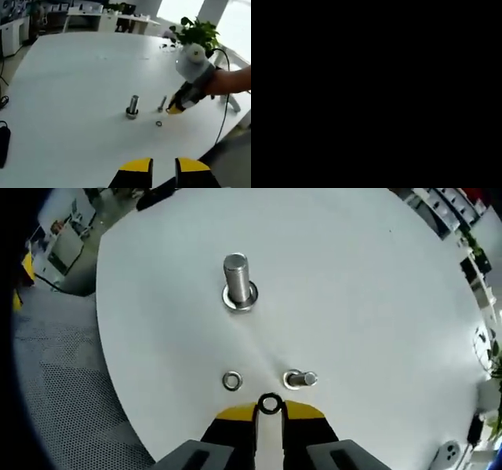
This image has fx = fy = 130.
Looking at this photo, what's the depth of the potted plant at pixel (x=198, y=30)?
[A] 0.813 m
[B] 1.783 m
[C] 0.370 m
=> A
Which one's further back, the point at (x=115, y=38) or the stud at pixel (x=132, y=105)?
[A] the stud at pixel (x=132, y=105)
[B] the point at (x=115, y=38)
=> B
Which is farther out, the point at (x=126, y=87) or the point at (x=176, y=22)?
[A] the point at (x=176, y=22)
[B] the point at (x=126, y=87)
=> A
